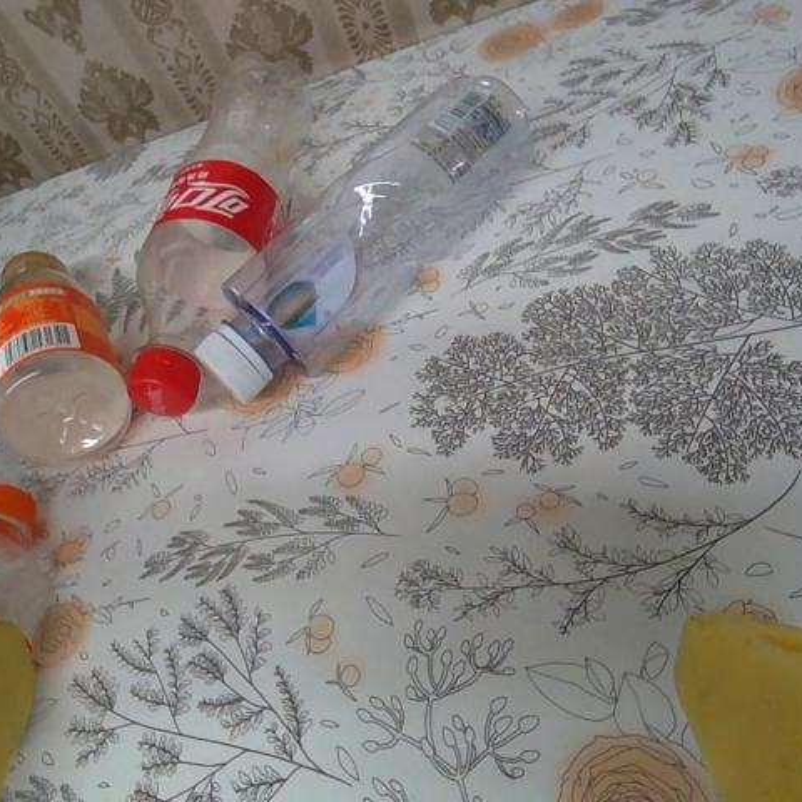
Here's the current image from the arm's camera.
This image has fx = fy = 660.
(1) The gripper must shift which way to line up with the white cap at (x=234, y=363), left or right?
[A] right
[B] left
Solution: [B]
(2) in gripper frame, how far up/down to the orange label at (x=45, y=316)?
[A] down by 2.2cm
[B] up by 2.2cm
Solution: [A]
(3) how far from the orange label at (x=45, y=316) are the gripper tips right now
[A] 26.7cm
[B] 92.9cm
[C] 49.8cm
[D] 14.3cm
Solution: [A]
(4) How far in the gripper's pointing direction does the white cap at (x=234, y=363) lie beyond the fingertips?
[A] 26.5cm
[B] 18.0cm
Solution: [B]
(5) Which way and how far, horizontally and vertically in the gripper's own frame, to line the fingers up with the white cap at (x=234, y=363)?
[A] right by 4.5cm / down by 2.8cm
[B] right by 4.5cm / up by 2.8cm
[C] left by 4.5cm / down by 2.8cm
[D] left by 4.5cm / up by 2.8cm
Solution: [C]
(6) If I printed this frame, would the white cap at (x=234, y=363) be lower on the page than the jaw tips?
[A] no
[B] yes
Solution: [A]
